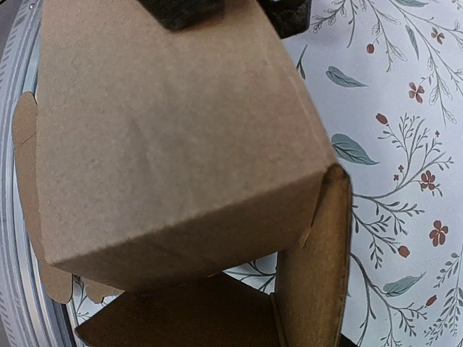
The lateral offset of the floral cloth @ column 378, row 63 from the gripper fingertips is 9.5 centimeters right.
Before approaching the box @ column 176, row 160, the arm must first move 1.1 centimeters left and 7.2 centimeters up.
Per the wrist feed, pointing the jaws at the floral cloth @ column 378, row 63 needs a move up.
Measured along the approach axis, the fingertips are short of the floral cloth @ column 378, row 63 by 8.6 centimeters.
